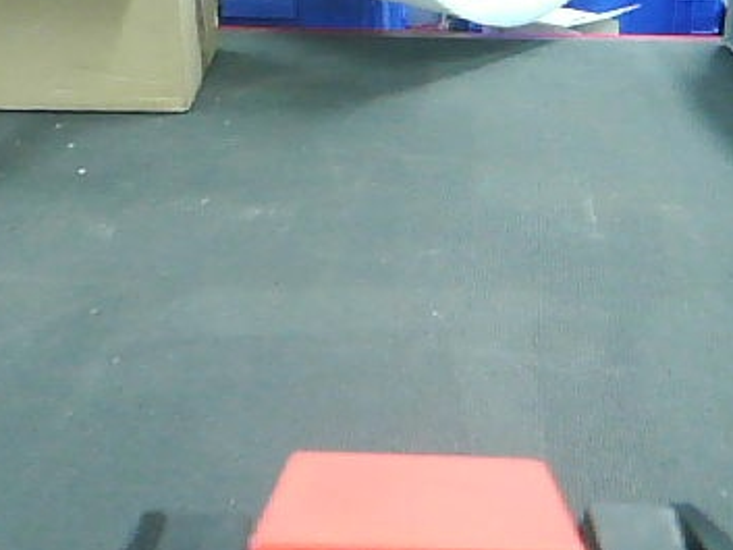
Looking at this photo, what's the depth of the dark mat seen at (426, 291)? Tell me briefly. 761 millimetres, roughly.
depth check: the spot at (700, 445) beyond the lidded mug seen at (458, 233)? I don't see a lidded mug.
